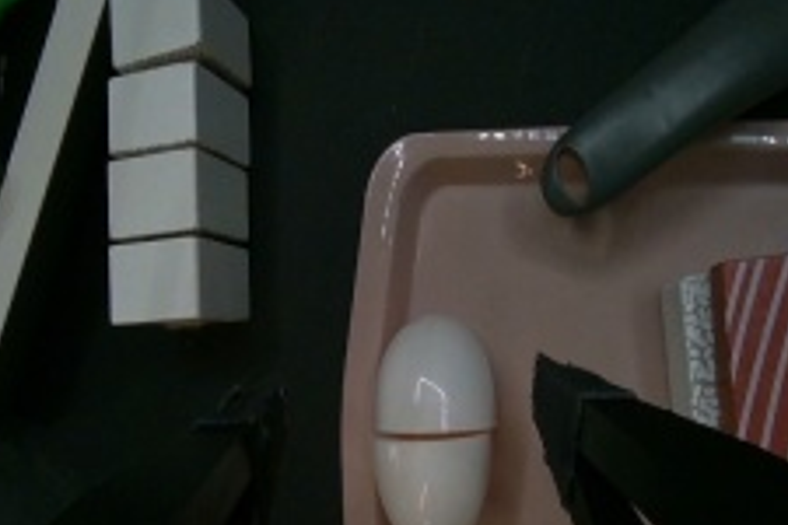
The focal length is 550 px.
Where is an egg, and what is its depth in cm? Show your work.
Location: (436, 418)
Endpoints: (376, 435), (492, 435)
Size in pixels = 492 - 376 = 116 px
Real size ≈ 3.4 cm
Distance from the camera = focal length · real size / size in pixels = 550 · 3.4 / 116 = 16.1 cm
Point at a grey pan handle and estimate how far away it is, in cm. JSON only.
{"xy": [772, 33], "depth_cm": 14.0}
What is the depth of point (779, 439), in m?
0.131
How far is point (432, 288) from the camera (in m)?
0.184
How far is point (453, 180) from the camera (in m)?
0.180
